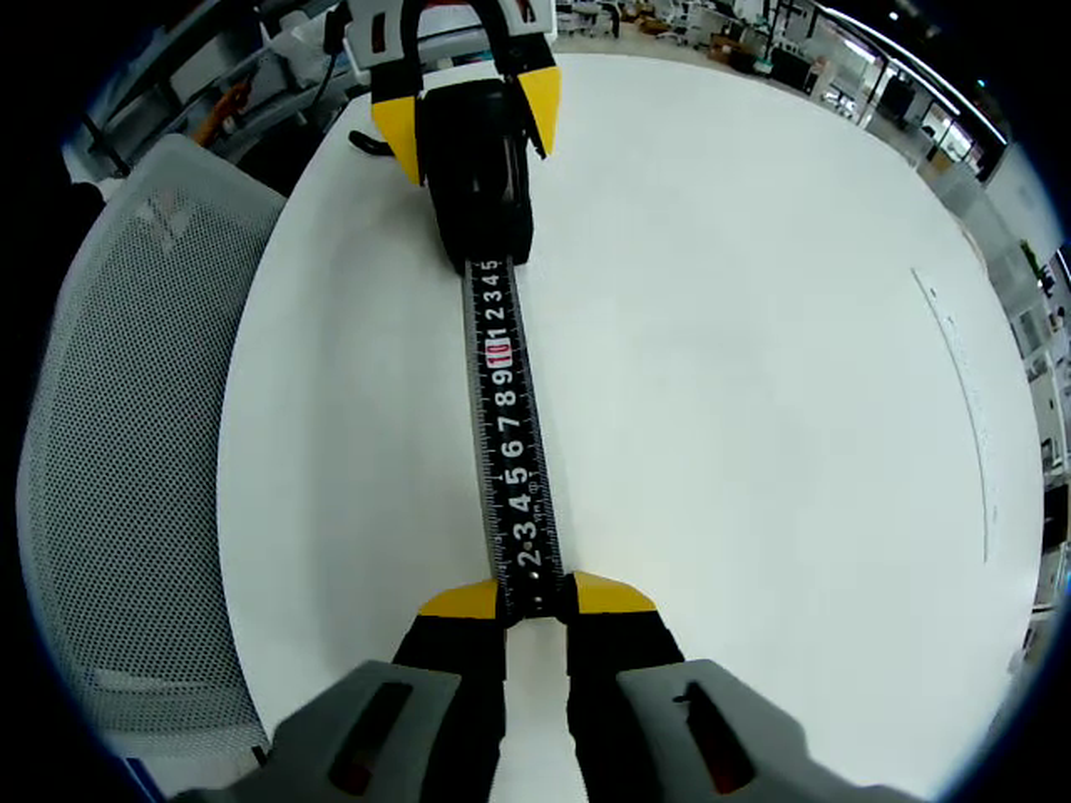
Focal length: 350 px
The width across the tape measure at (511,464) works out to 2.4 cm.
